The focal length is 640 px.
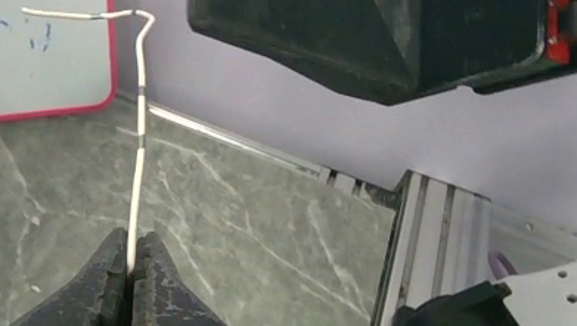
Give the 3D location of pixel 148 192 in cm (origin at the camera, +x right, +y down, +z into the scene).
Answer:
(-14.1, 3.0, 62.9)

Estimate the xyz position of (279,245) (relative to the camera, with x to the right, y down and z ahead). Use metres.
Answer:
(-0.011, 0.080, 0.628)

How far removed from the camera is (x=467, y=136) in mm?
709

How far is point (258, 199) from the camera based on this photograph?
26.17 inches

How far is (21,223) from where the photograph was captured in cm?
55.8

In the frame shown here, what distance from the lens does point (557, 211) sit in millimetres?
745

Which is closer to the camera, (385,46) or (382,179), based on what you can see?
(385,46)

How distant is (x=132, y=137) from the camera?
0.68m

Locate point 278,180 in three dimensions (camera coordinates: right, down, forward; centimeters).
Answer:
(-1.3, 1.9, 69.2)

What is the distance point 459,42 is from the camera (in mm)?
189

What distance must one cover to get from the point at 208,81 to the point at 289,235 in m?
0.21

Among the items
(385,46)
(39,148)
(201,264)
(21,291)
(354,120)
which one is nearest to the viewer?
(385,46)

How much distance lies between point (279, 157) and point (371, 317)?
0.692 ft

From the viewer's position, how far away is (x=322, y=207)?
2.233ft

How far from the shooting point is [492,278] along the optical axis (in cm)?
66.9

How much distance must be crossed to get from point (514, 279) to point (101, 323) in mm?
413

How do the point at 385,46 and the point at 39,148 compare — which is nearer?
the point at 385,46

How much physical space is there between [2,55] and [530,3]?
1.791 feet

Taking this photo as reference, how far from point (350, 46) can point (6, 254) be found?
0.45 m

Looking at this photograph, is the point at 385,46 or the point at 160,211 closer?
the point at 385,46

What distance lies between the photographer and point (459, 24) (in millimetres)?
189

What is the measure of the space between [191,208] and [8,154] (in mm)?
196

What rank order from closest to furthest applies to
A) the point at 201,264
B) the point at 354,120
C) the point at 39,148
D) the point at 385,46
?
the point at 385,46 < the point at 201,264 < the point at 39,148 < the point at 354,120
